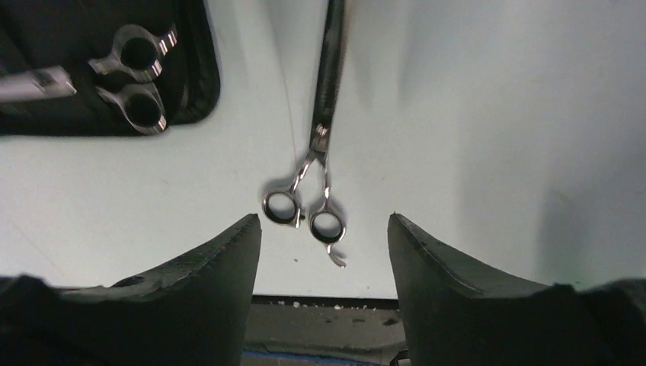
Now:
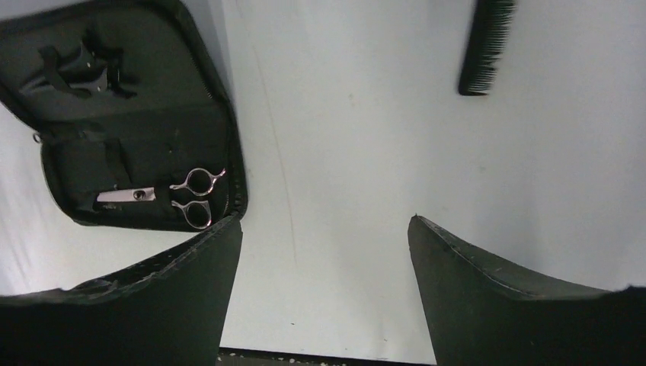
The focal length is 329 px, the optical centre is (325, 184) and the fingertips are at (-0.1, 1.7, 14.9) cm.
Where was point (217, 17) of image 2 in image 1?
out of view
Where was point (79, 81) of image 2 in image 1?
out of view
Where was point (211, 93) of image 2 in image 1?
out of view
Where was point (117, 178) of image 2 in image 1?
[6, 58]
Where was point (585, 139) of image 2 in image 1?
out of view
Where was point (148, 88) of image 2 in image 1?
out of view
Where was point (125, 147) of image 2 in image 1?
out of view
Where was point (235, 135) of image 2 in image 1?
out of view
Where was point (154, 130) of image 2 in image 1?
out of view
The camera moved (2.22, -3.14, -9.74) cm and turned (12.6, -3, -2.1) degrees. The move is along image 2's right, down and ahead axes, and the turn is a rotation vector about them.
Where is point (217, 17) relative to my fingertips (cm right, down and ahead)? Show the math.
Same point in image 1: out of view, so can't triangulate
Depth ≈ 25.3 cm
Right of the camera ≈ -8.4 cm
Down from the camera ≈ -13.0 cm
Offset = (right, down, depth) - fingertips = (-8.4, -13.0, 25.3) - (-0.1, 1.7, 14.9) = (-8.3, -14.7, 10.4) cm
Between the fingers? no
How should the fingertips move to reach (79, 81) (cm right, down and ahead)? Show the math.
Same point in image 1: out of view, so can't triangulate
Depth ≈ 25.7 cm
Right of the camera ≈ -19.5 cm
Down from the camera ≈ -8.2 cm
Offset = (right, down, depth) - fingertips = (-19.5, -8.2, 25.7) - (-0.1, 1.7, 14.9) = (-19.4, -9.9, 10.8) cm
Between the fingers? no
